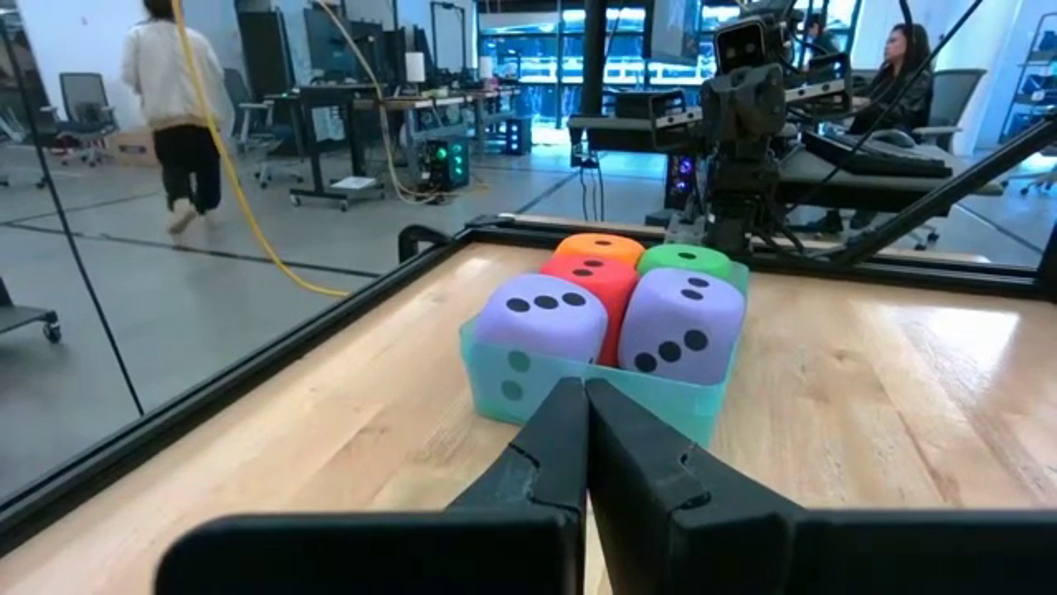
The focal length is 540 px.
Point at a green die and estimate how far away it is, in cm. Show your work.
Location: (714, 261)
Opposite edges: (641, 259), (730, 263)
Apparent span = sqrt((730 - 641)^2 + (263 - 259)^2) = 89 px
Real span ≈ 7.8 cm
Distance = focal length * real span / apparent span = 540 * 7.8 / 89 = 47.3 cm
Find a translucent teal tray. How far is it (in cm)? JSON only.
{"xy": [516, 377], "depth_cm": 36.2}
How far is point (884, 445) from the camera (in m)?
0.37
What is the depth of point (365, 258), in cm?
324.1
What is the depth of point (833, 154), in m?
1.06
